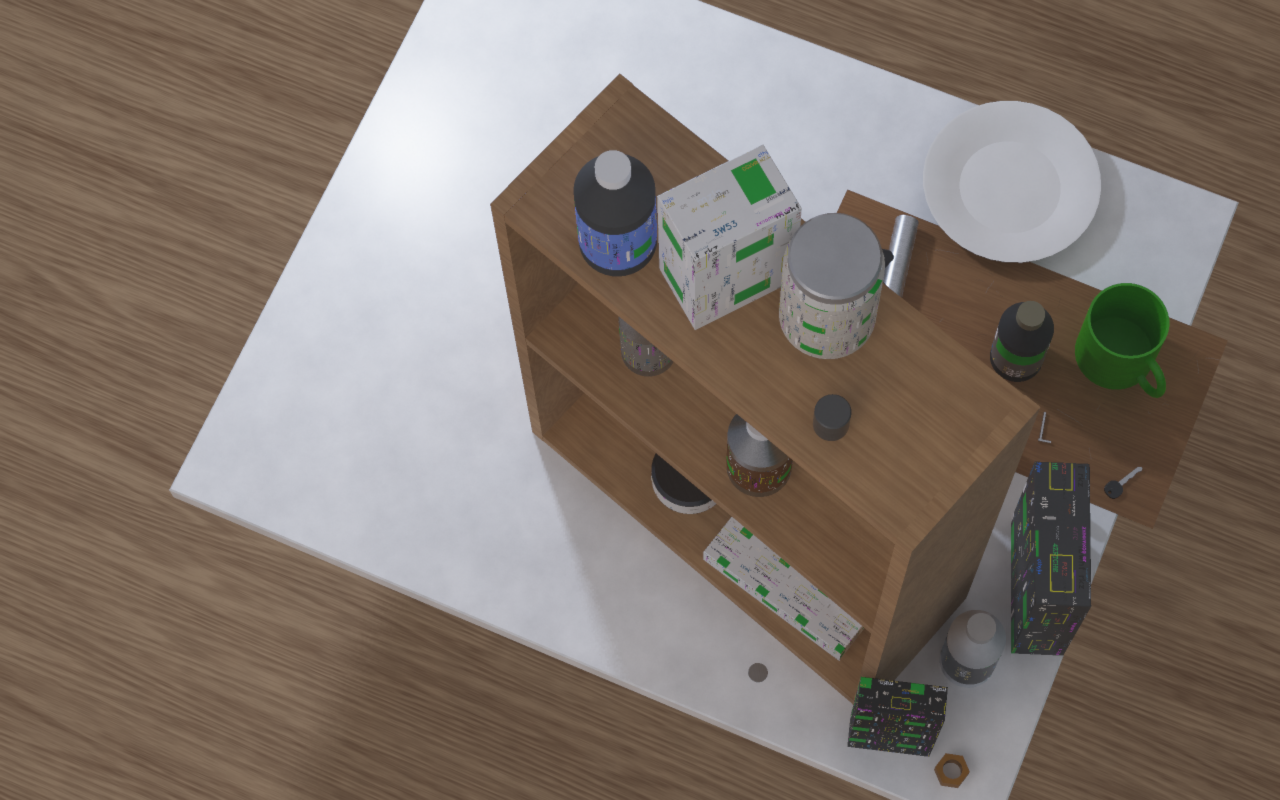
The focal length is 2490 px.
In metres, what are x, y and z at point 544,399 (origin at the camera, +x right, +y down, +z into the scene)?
(-0.104, -0.001, 2.699)

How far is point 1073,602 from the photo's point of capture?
2.517 metres

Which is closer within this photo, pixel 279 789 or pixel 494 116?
pixel 494 116

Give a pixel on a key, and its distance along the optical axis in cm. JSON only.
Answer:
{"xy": [1117, 485], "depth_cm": 276.8}

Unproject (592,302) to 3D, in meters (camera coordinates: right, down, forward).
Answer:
(-0.048, -0.099, 2.516)

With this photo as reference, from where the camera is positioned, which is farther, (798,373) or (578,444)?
(578,444)

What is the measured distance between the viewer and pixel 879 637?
7.865 ft

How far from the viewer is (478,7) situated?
2994 mm

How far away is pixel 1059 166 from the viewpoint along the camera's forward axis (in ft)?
9.514

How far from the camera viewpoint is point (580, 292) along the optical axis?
2.520 metres

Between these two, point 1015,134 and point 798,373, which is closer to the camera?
point 798,373

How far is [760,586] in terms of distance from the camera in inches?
105.93

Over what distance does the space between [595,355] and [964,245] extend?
0.563 metres

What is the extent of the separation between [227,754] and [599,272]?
1433 millimetres

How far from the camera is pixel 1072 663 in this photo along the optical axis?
341.2 centimetres

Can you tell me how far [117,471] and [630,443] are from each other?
105.0 cm

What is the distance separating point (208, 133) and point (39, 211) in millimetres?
273

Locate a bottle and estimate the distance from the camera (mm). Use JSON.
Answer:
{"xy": [616, 213], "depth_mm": 2091}

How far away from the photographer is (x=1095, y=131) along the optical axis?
12.092ft
